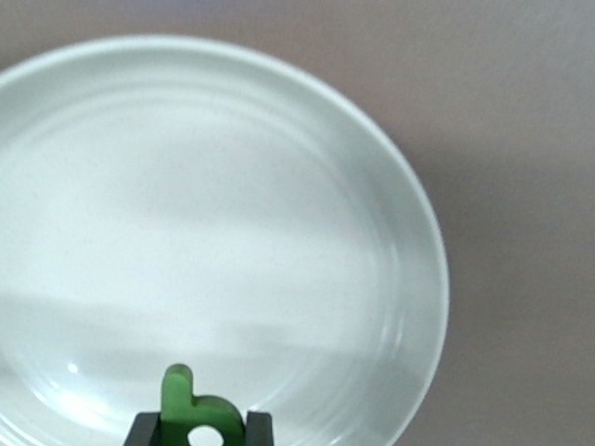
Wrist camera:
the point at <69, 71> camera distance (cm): 15.5
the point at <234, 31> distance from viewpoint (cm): 17.9
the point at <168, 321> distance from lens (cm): 20.4
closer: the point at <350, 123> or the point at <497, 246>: point at <350, 123>
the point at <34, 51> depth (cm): 17.1
